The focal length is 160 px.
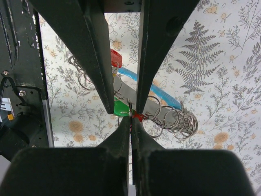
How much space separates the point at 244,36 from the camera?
1.044 ft

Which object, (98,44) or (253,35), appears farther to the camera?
(253,35)

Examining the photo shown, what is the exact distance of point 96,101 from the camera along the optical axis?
389mm

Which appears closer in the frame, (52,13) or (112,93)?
(52,13)

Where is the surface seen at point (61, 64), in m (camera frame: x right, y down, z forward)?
(-0.153, -0.076, 0.344)

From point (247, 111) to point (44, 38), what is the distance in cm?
50.7

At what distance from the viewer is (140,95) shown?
0.112m

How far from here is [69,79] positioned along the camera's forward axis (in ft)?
1.184

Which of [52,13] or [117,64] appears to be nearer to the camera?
[52,13]

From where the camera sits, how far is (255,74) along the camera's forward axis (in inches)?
14.10

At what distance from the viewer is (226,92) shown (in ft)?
1.248

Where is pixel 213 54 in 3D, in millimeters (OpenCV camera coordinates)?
(173, -95, 337)

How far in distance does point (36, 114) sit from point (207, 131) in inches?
17.69

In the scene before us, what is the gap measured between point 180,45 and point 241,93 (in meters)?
0.200

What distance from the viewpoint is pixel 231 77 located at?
14.21 inches

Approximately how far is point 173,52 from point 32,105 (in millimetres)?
350

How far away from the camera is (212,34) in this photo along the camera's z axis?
316 mm
